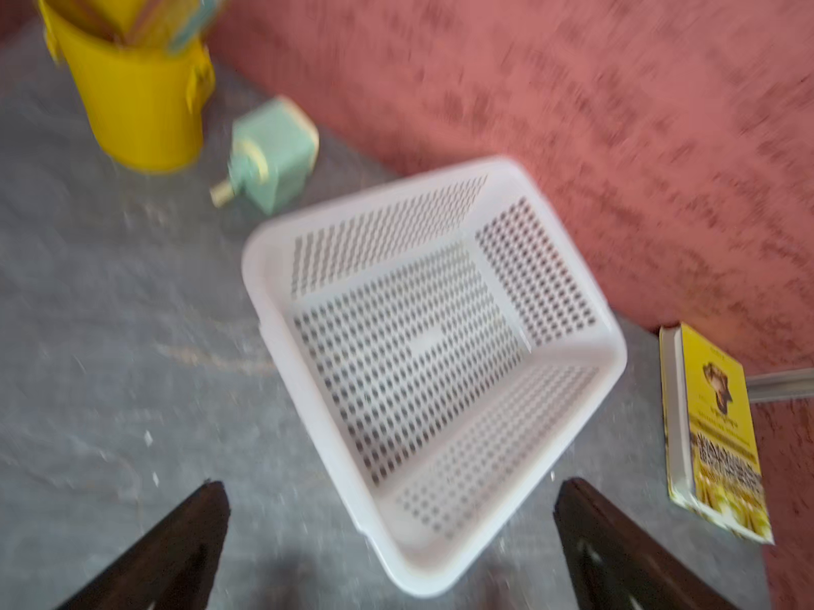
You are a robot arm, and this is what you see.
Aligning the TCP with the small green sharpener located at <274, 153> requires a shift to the left.
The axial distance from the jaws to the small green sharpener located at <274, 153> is 268 mm.
